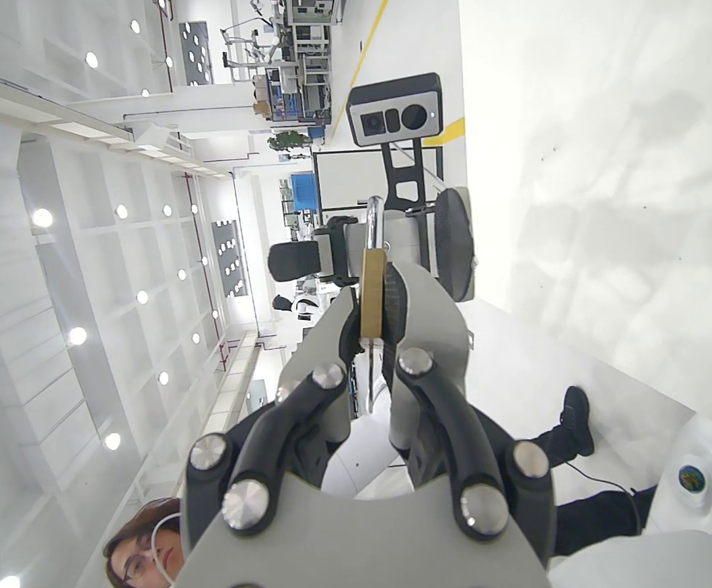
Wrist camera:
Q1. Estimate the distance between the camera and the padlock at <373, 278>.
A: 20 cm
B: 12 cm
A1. B

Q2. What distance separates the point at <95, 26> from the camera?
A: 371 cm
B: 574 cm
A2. A

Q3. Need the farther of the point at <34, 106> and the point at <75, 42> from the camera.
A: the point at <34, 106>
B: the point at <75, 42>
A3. B

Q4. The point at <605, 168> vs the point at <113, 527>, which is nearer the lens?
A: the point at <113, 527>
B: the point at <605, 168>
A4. B

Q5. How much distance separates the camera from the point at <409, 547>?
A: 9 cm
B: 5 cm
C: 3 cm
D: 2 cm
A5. B

